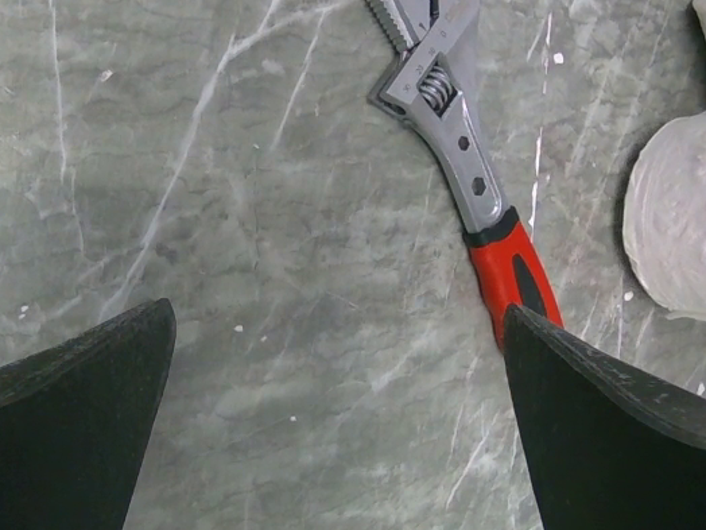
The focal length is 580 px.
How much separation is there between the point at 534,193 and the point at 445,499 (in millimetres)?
156

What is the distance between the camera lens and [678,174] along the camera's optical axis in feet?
0.962

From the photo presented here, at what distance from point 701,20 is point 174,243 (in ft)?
1.067

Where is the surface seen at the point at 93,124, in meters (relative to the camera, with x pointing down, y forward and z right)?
(-0.046, 0.189, -0.085)

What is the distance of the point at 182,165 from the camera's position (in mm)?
205

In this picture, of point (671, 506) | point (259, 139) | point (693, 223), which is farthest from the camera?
point (693, 223)

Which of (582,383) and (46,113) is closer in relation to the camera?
(582,383)

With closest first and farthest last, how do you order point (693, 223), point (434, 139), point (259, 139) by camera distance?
point (259, 139) → point (434, 139) → point (693, 223)

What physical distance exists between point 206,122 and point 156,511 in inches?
5.55

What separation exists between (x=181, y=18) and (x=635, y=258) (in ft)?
0.856

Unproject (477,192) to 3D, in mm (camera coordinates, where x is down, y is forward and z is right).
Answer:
(-33, 262, 57)

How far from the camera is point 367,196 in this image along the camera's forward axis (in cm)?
24.3

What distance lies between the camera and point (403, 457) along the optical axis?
26.5 cm

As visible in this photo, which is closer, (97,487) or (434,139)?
(97,487)

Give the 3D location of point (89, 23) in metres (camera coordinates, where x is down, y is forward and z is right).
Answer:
(-0.078, 0.186, -0.085)

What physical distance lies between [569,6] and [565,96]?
4.7 centimetres

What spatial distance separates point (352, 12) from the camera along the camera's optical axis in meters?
0.232

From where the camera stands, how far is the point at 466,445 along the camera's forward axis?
0.284 metres

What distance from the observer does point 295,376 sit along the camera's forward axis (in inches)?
9.24

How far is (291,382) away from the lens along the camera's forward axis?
234 mm

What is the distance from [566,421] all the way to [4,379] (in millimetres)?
95

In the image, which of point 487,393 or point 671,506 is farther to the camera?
point 487,393

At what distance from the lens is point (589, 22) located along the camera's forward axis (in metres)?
0.301
